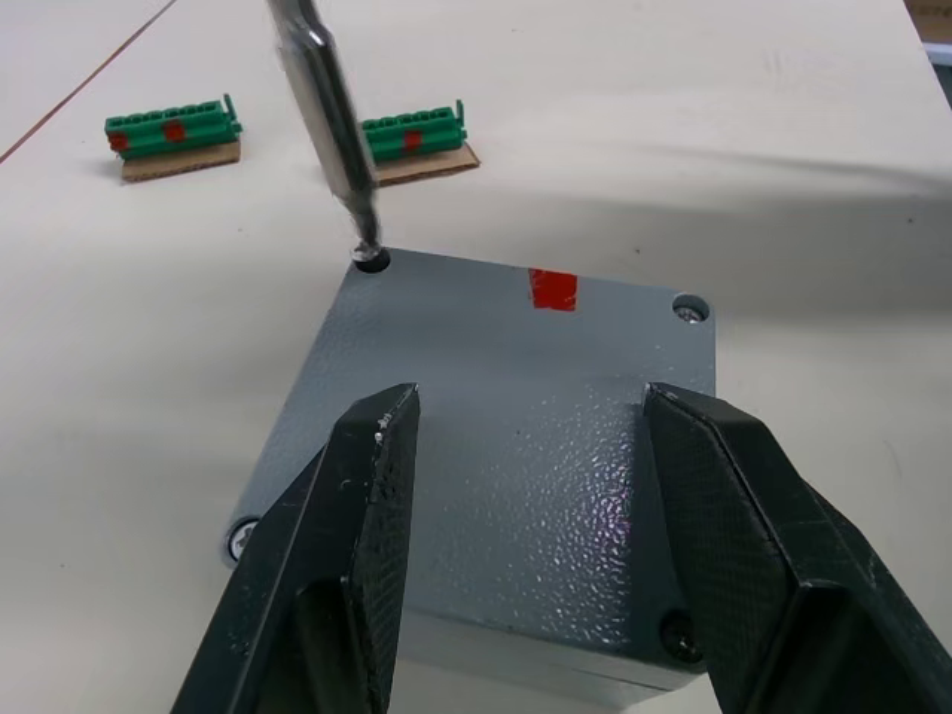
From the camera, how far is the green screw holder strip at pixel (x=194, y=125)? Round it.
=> 9 inches
